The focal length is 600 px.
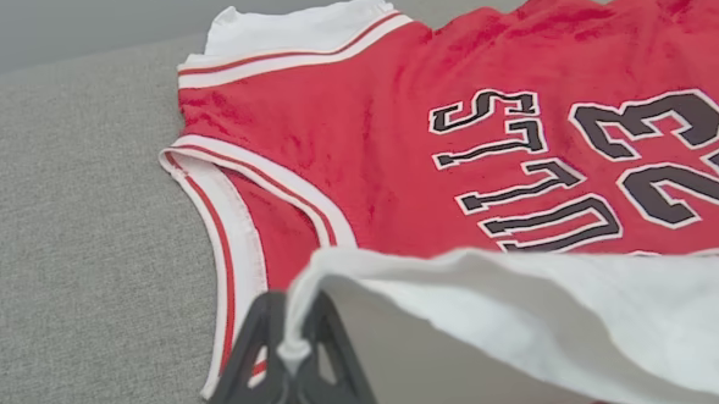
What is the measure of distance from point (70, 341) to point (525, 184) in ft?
0.71

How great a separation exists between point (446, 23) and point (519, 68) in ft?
0.28

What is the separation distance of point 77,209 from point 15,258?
1.51 inches

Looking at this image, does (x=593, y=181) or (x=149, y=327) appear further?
(x=593, y=181)

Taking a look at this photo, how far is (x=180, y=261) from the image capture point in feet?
0.84

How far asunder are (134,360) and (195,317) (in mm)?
30

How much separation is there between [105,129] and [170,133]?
3.9 cm

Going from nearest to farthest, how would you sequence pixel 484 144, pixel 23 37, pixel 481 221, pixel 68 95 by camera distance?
pixel 481 221 < pixel 484 144 < pixel 68 95 < pixel 23 37

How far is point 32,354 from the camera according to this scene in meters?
0.22

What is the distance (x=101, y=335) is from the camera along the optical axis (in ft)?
0.74

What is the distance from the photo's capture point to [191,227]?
27.1 centimetres

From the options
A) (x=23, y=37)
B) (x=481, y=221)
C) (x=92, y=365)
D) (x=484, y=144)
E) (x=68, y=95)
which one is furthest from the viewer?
(x=23, y=37)

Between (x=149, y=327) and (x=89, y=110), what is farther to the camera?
(x=89, y=110)

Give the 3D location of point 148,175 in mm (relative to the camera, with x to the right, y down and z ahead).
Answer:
(-108, -14, 297)

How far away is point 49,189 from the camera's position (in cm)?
28.8

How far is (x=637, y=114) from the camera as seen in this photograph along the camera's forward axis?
0.34 m

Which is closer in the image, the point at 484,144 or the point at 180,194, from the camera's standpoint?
the point at 180,194

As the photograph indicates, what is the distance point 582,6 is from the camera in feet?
1.32

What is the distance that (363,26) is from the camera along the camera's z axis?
0.40m

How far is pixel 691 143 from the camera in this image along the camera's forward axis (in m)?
0.32

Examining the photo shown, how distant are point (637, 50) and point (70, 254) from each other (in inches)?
13.08

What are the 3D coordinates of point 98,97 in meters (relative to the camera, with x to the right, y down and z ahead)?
(-0.159, -0.065, 0.353)

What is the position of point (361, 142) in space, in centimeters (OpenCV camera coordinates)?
(0.0, -3.1, 32.2)
